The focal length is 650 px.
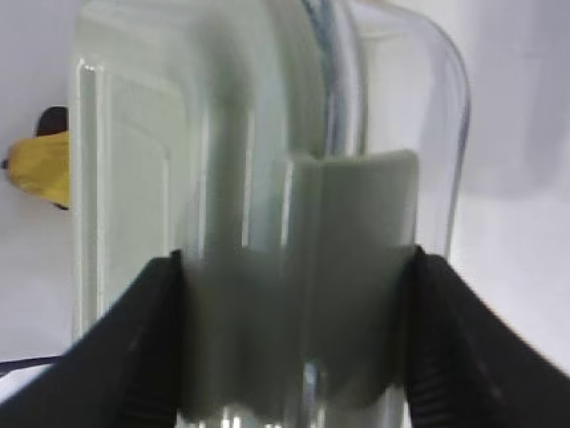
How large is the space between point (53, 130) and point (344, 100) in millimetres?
281

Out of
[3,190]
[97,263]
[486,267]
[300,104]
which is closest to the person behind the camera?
[300,104]

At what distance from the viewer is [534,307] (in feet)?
0.738

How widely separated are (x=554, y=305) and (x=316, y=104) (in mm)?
155

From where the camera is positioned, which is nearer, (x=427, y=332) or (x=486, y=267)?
(x=427, y=332)

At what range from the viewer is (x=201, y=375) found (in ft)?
0.378

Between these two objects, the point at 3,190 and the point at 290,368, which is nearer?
the point at 290,368

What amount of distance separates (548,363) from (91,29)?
11.6 cm

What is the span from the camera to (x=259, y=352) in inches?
4.23

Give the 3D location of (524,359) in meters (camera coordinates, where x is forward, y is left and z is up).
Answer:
(0.083, -0.030, -0.018)

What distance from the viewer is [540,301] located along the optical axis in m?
0.223

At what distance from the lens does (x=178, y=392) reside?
10.9 centimetres

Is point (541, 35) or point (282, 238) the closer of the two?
point (282, 238)

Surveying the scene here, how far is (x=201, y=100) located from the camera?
0.104 m

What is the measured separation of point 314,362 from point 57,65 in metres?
0.298

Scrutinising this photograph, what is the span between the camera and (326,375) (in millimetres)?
108

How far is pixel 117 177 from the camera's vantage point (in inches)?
5.82

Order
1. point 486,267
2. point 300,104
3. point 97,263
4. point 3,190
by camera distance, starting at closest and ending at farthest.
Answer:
1. point 300,104
2. point 97,263
3. point 486,267
4. point 3,190

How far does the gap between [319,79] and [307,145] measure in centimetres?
1.1

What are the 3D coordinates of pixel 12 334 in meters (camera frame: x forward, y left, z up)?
(0.363, 0.146, -0.064)

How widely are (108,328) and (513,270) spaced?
0.563ft

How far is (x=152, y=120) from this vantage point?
0.129 m

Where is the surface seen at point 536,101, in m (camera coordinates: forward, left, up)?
(0.212, -0.083, 0.037)
